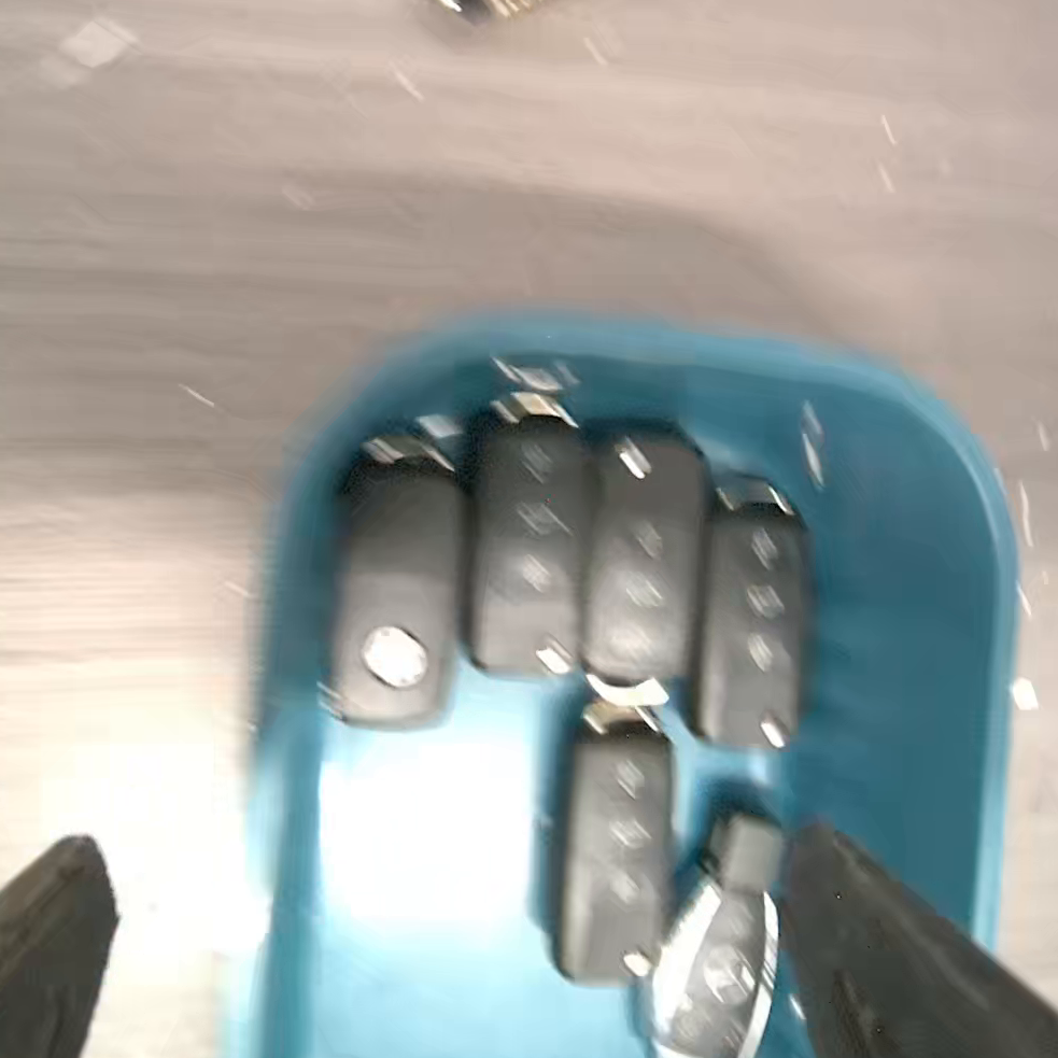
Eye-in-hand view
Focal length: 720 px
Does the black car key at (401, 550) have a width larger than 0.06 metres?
no
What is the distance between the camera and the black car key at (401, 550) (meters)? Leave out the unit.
0.175
